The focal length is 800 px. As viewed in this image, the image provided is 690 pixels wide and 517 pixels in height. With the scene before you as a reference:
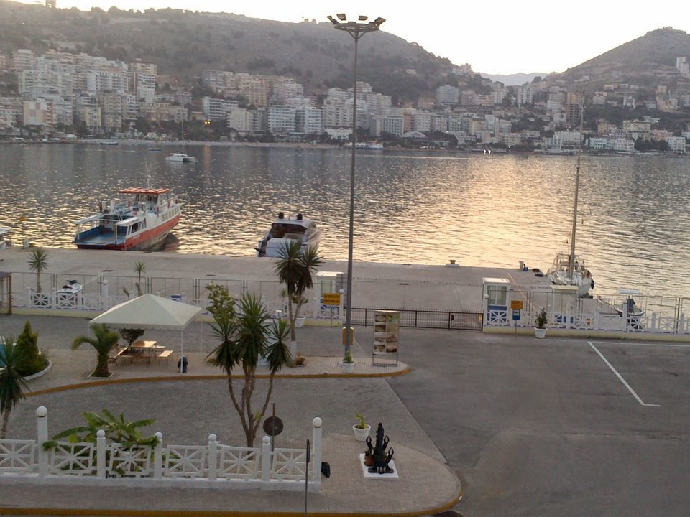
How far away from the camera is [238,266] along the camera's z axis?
115 feet

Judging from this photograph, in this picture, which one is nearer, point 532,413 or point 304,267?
point 532,413

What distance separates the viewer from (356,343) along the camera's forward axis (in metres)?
21.9

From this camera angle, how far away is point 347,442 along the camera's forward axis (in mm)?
14547

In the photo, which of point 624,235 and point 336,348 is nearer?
point 336,348

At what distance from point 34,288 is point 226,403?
45.7ft

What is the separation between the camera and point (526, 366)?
65.4 ft

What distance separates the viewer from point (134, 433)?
12.8 meters

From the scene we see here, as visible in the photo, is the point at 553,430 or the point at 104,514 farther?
the point at 553,430

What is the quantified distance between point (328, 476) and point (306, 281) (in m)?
9.01

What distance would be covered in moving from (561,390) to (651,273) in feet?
112

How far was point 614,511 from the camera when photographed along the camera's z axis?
39.2 feet

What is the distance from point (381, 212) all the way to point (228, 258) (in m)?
41.4

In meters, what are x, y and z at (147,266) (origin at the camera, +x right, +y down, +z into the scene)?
(-8.22, 0.32, 33.89)

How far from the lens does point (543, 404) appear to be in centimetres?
1698

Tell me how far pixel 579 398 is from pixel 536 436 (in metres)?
2.78

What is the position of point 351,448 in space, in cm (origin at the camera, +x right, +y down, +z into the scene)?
(11, 338, 1425)

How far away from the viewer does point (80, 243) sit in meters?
45.1

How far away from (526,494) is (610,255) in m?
45.7

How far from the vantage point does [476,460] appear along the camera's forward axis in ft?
45.9

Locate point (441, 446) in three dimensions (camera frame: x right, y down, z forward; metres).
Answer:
(1.78, 3.46, 14.65)

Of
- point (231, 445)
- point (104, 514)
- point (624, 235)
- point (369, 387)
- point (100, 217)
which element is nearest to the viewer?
point (104, 514)

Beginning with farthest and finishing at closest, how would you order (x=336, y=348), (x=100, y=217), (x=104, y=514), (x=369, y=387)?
(x=100, y=217)
(x=336, y=348)
(x=369, y=387)
(x=104, y=514)
